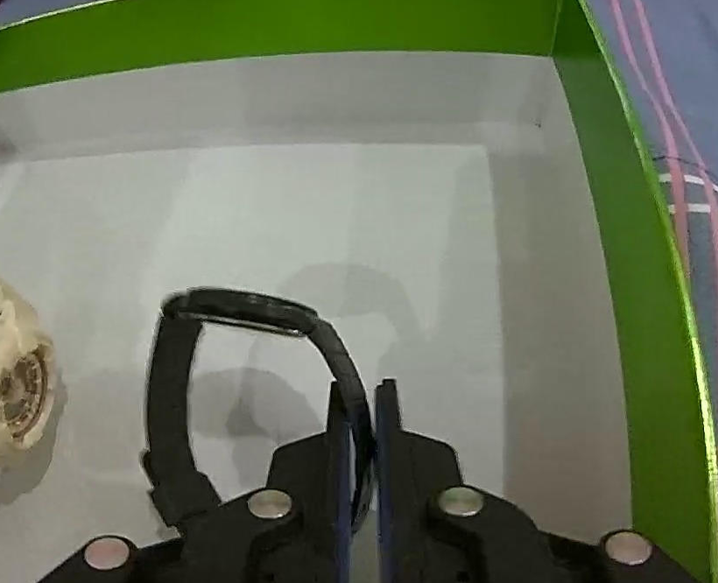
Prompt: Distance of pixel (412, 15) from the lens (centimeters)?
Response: About 16.2 cm.

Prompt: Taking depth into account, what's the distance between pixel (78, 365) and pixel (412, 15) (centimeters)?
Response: About 16.7 cm.

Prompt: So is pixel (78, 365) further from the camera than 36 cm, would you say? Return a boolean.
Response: False

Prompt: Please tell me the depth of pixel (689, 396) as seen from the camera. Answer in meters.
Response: About 0.080 m.

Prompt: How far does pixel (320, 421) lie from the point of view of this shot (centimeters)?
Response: About 15.5 cm.

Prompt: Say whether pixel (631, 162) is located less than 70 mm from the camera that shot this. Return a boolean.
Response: False

